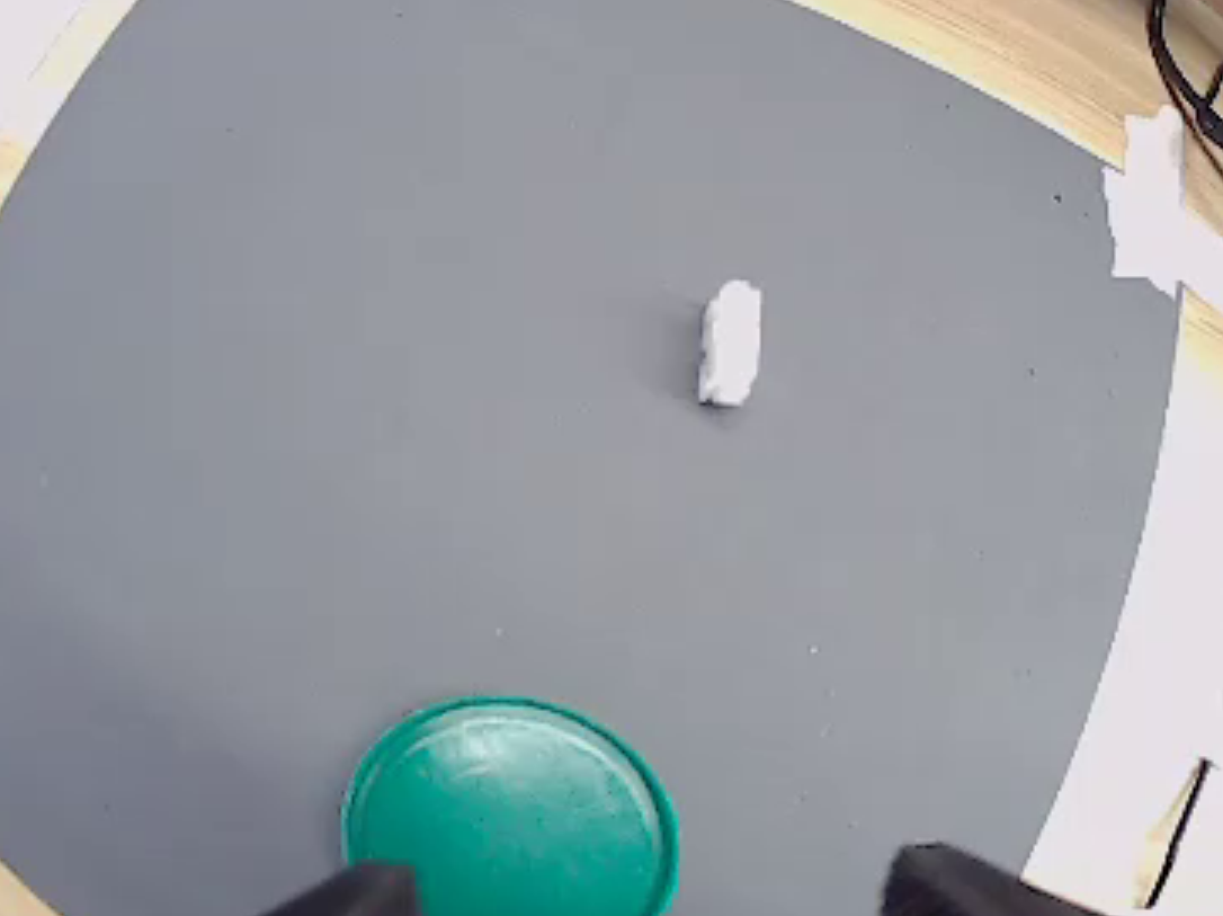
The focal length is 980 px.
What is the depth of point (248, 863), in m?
0.201
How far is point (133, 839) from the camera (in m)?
0.196
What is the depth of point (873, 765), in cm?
22.7
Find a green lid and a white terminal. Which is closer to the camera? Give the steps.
Green lid: at (511, 833), depth ≈ 21.1 cm
White terminal: at (731, 346), depth ≈ 24.1 cm
Compare the depths: 21.1 < 24.1
Answer: green lid
